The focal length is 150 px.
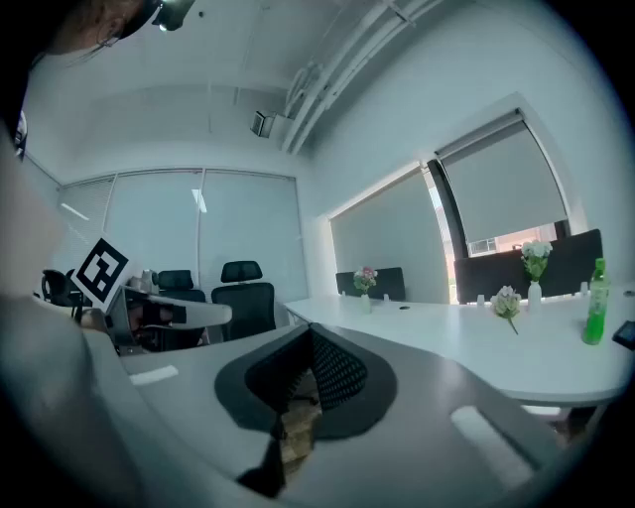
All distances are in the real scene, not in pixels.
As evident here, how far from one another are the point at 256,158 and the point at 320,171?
2.853 ft

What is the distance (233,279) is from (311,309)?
27.14 inches

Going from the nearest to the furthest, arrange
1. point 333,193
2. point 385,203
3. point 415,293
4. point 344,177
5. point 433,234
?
1. point 433,234
2. point 415,293
3. point 385,203
4. point 344,177
5. point 333,193

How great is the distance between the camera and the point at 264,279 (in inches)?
60.39

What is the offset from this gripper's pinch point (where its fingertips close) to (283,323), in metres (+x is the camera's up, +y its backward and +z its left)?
(-0.742, -1.428, 0.357)

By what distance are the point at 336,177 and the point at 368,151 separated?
48.4 centimetres

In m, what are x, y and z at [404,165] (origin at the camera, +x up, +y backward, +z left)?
(0.664, -0.961, -0.674)

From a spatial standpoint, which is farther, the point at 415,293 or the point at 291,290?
the point at 291,290

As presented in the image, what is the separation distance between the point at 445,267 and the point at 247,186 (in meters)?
2.046

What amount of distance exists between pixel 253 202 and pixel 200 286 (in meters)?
1.049

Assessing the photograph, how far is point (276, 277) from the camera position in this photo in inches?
62.88

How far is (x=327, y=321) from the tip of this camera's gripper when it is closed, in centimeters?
82.1

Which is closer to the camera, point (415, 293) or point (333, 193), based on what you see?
point (415, 293)

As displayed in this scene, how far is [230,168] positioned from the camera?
1.497m

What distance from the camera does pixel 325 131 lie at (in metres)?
1.720

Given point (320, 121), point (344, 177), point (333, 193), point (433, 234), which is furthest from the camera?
point (320, 121)

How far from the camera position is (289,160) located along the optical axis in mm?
1912

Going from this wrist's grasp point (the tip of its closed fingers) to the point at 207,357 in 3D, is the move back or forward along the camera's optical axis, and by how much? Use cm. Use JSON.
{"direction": "back", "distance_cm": 5.9}

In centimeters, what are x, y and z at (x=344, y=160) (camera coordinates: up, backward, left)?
(97.8, -144.4, -30.3)

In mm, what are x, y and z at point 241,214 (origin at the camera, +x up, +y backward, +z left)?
(405, -1520, 820)

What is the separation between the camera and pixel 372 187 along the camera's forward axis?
4.173 ft

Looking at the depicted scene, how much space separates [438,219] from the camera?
2.762ft

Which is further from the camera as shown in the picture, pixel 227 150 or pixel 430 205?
pixel 227 150

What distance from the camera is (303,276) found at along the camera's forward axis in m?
1.737

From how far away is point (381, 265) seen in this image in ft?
4.197

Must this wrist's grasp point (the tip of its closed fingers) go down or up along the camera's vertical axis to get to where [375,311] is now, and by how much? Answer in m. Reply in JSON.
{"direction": "down", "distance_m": 0.330}

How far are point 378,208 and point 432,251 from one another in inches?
23.70
